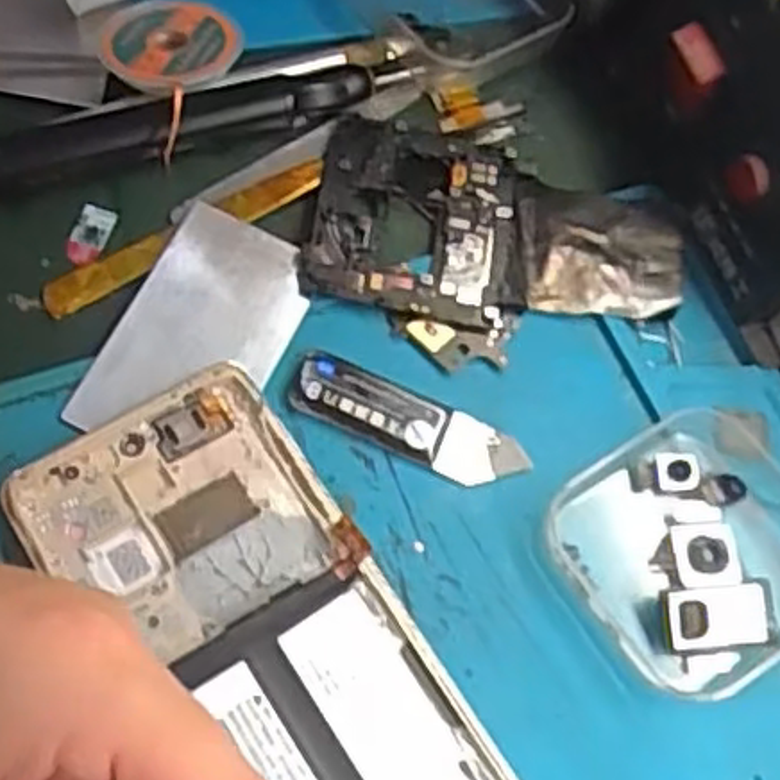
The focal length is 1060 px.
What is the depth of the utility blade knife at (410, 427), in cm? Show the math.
Edge pixels: (297, 366), (525, 472)
Real size across the line of sight ≈ 7.0 cm
Size in the image = sqrt((525 - 297)^2 + (472 - 366)^2) = 251 px
Distance from the camera = focal length * real size / size in the image = 1060 * 7.0 / 251 = 29.6 cm
